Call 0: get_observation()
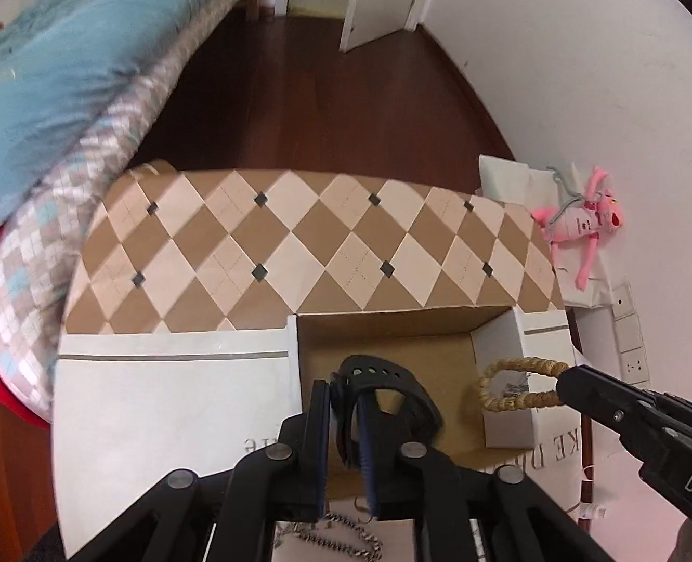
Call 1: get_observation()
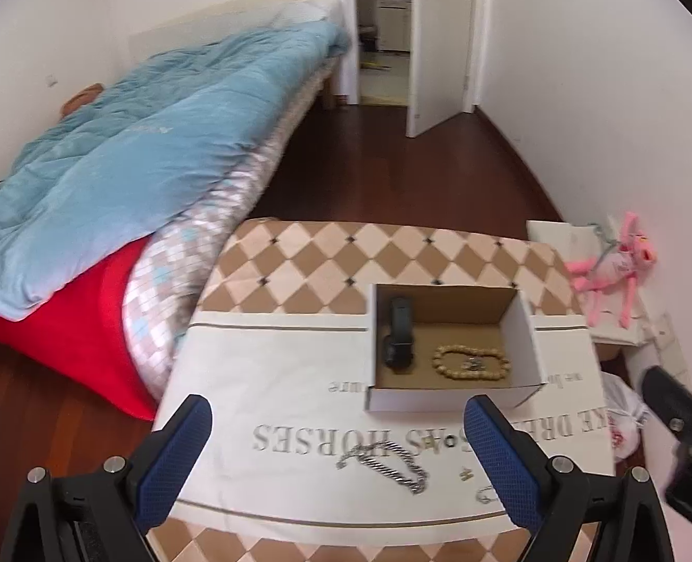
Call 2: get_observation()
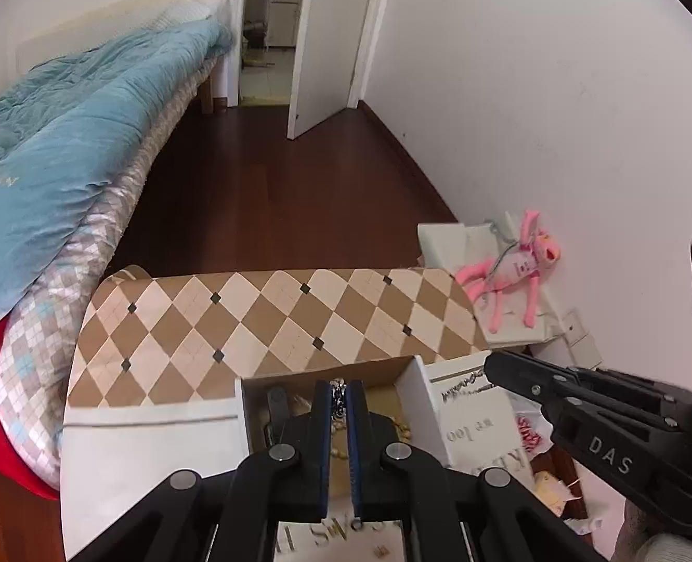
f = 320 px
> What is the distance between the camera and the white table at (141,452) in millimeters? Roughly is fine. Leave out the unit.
251
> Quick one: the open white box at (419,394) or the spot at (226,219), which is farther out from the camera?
spot at (226,219)
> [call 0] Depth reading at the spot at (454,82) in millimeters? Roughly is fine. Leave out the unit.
1394
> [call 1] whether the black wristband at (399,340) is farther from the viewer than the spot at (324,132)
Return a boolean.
False
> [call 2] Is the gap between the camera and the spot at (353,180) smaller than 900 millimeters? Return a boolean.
False
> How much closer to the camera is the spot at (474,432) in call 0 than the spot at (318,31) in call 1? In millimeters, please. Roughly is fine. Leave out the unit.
1018
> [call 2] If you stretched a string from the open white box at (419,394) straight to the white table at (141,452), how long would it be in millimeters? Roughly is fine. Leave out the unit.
305
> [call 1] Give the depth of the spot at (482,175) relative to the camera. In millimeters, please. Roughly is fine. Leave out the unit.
1465
